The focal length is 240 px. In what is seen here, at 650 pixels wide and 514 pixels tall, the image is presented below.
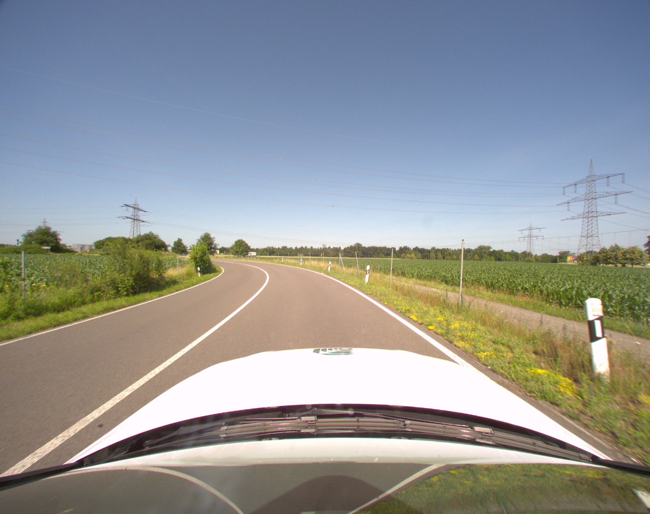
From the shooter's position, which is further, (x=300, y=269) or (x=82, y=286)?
(x=300, y=269)

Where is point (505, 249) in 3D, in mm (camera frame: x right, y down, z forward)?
(3711, -122, 5114)

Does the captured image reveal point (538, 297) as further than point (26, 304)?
Yes

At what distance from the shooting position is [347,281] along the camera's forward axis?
13635mm

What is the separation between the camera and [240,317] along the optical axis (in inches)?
255

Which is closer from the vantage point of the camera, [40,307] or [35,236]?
[40,307]

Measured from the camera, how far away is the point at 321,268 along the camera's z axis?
80.2 ft

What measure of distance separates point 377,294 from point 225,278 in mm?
14907

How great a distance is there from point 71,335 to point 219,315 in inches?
119

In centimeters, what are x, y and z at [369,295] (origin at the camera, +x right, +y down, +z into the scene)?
(147, 148, 907)

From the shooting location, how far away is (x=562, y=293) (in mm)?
10232

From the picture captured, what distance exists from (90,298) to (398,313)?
11158 millimetres

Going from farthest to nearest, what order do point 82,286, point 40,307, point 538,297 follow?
point 538,297, point 82,286, point 40,307

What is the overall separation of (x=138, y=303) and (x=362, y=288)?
29.7 ft

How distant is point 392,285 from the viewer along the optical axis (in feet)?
35.0

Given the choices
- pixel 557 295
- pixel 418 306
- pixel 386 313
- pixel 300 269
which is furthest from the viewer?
pixel 300 269

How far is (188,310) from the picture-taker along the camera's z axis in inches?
305

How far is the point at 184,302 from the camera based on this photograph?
9358 mm

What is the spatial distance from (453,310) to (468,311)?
386mm

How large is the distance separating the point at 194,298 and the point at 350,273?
404 inches

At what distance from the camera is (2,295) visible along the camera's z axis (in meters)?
7.56

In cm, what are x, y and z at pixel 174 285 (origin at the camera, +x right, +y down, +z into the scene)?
(-956, 183, 1502)

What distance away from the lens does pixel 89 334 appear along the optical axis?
5.44 m
